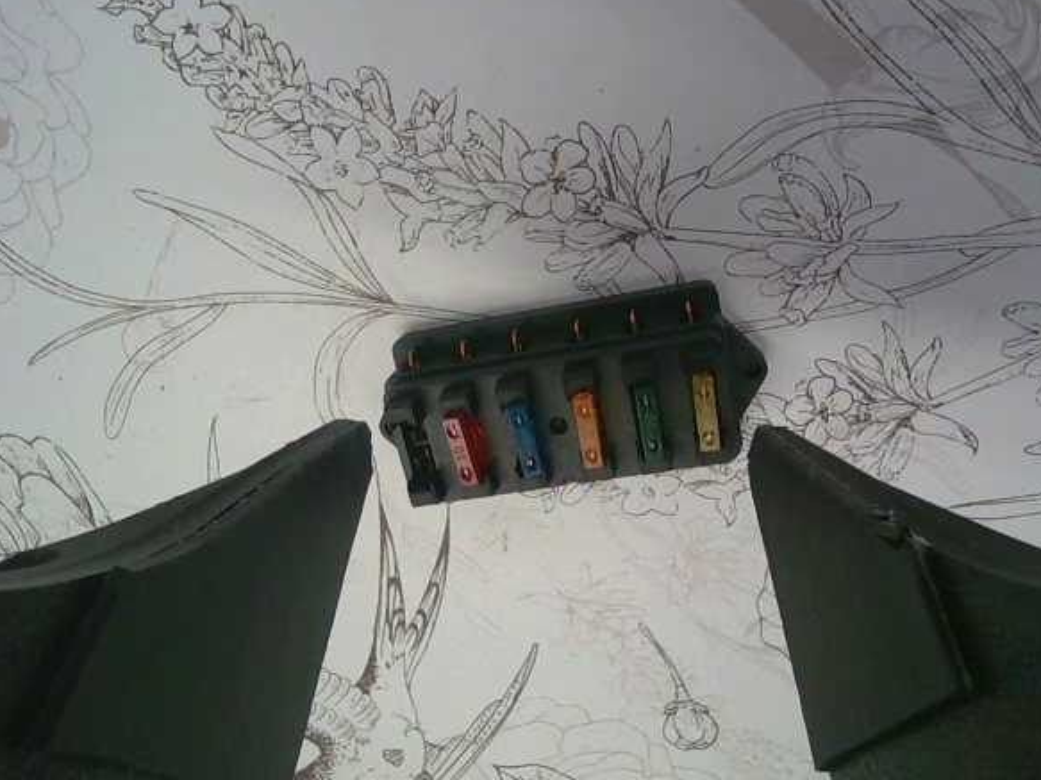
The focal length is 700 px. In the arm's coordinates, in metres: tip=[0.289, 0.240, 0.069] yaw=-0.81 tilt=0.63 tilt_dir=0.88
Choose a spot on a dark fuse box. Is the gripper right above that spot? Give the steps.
Dark fuse box: at (625, 386)
Spot straight below the gripper: (559, 395)
Error right in the image ≈ 0.017 m
Error up in the image ≈ 0.003 m
Image right, in the arm's axes = (cos(yaw), sin(yaw)) = (cos(-0.81), sin(-0.81)) = (0.689, -0.724)
Image up, in the arm's axes = (-sin(yaw), cos(yaw)) = (0.724, 0.689)
Move = error right · image right + error up · image up = 0.017 · (0.689, -0.724) + 0.003 · (0.724, 0.689) = (0.014, -0.010) m
Target = tip + move = (0.289, 0.240) + (0.014, -0.010) = (0.303, 0.230) m
Length of the move = √(0.014² + (-0.010)²) = 0.017 m
Lined up (within 0.02 m)? 0.017 < 0.02, so yes
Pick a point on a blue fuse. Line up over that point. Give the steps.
Blue fuse: at (531, 466)
Spot straight below the gripper: (559, 395)
Error right in the image ≈ -0.007 m
Error up in the image ≈ -0.017 m
Image right, in the arm's axes = (cos(yaw), sin(yaw)) = (cos(-0.81), sin(-0.81)) = (0.689, -0.724)
Image up, in the arm's axes = (-sin(yaw), cos(yaw)) = (0.724, 0.689)
Move = error right · image right + error up · image up = -0.007 · (0.689, -0.724) + (-0.017) · (0.724, 0.689) = (-0.017, -0.007) m
Target = tip + move = (0.289, 0.240) + (-0.017, -0.007) = (0.272, 0.233) m
Length of the move = √((-0.017)² + (-0.007)²) = 0.018 m
Lined up before moving (within 0.02 m)? 0.018 < 0.02, so yes
